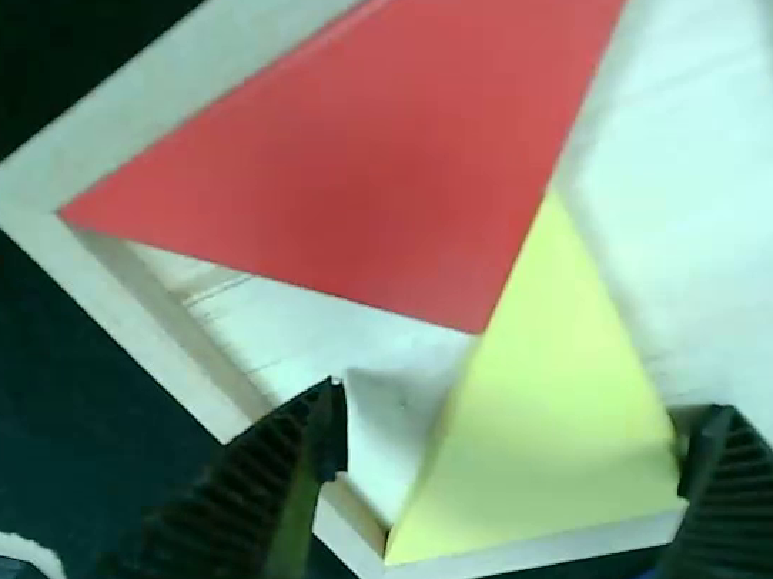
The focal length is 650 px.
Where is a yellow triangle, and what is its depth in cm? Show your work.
Pixel: (548, 411)
Endpoints: (461, 373), (676, 467)
Apparent size = sqrt((676 - 461)^2 + (467 - 373)^2) = 235 px
Actual size: about 4.9 cm
Depth = focal length * actual size / apparent size = 650 * 4.9 / 235 = 13.6 cm
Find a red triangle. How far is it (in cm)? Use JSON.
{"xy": [365, 154], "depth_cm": 10.2}
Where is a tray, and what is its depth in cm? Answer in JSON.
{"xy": [150, 310], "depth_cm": 12.5}
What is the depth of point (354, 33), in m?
0.091
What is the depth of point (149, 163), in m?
0.108
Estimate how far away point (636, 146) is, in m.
0.100
